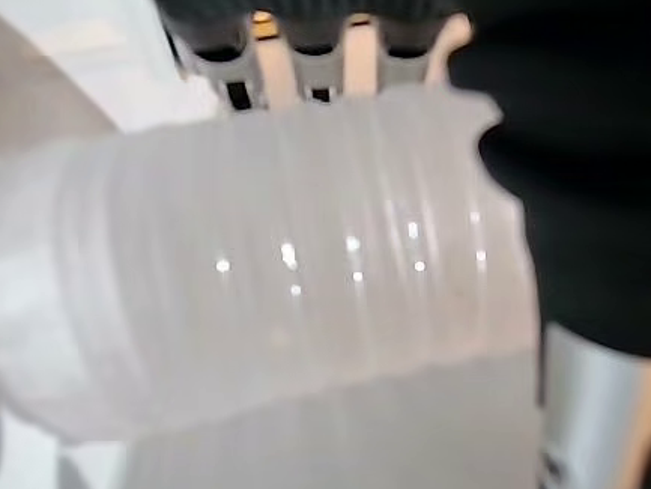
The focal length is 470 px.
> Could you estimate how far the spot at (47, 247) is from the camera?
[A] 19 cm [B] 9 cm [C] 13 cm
[B]
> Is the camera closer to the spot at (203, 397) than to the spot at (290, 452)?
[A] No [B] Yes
[B]
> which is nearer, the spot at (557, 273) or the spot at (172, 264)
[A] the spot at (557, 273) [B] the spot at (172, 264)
[A]
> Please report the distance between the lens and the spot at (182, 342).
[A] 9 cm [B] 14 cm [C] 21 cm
[A]
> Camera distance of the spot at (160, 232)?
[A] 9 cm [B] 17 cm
[A]
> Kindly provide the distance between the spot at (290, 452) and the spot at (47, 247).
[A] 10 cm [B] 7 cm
[A]
